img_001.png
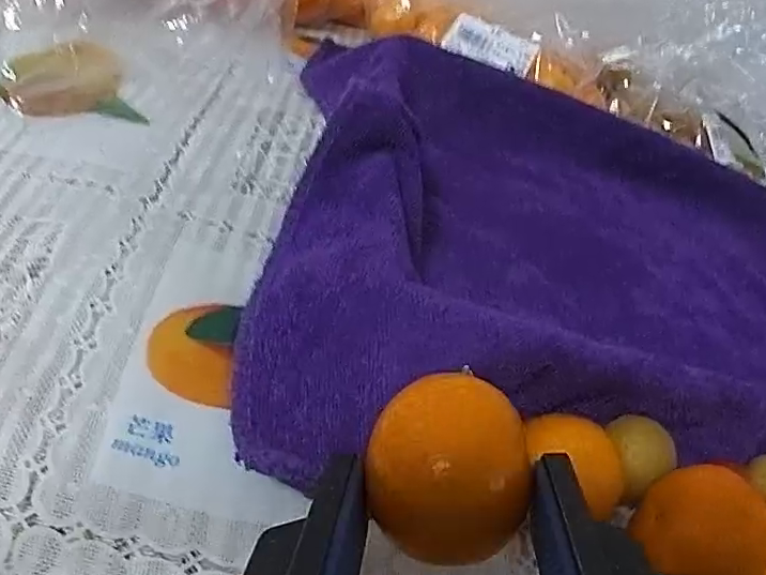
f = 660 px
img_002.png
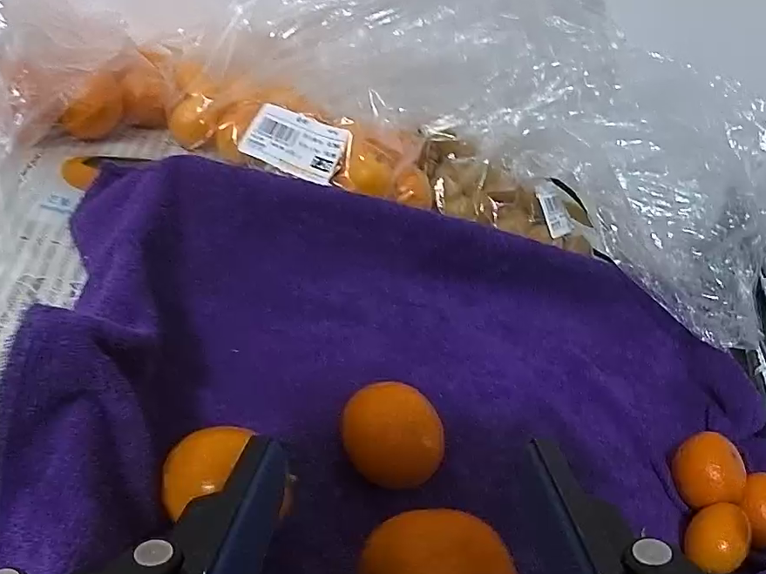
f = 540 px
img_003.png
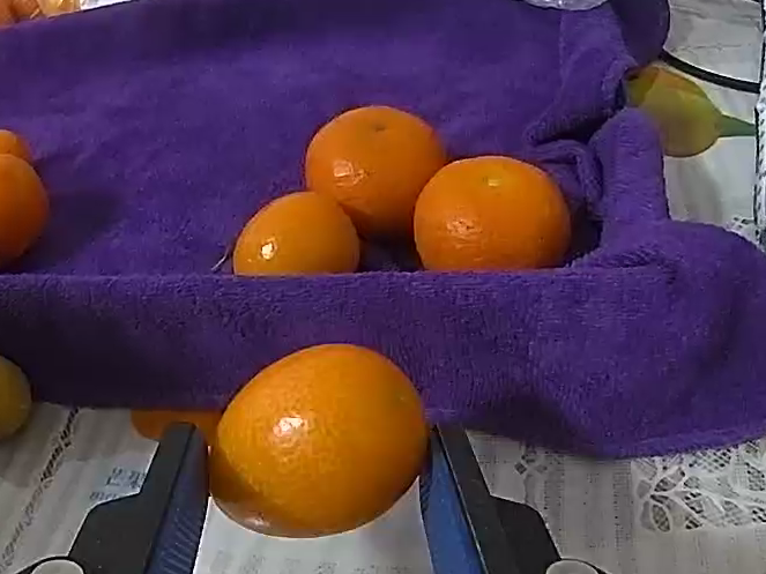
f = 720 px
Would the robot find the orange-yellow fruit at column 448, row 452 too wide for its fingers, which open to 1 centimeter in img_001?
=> yep
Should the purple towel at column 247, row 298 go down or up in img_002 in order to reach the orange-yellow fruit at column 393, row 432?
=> down
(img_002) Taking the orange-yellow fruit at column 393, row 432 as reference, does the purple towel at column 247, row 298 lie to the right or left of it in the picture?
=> left
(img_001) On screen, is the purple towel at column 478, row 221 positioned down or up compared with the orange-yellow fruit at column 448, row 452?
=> up
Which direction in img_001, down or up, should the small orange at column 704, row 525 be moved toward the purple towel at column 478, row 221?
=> up
